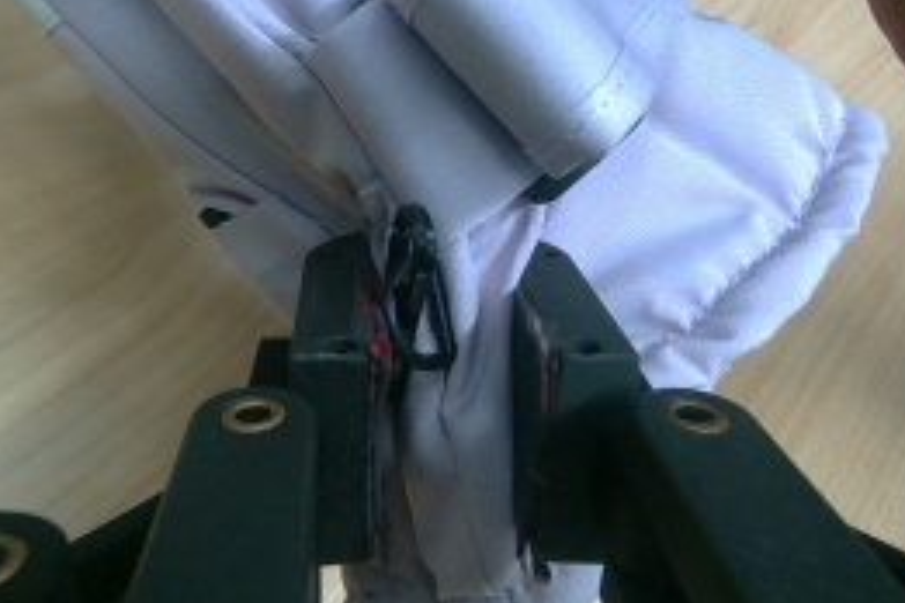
Input: What would the small black clip seen at (414, 272) measure tip to tip?
Output: 1.8 cm
Input: Give me the range from the camera to the small black clip seen at (414, 272).
Output: 8.6 cm
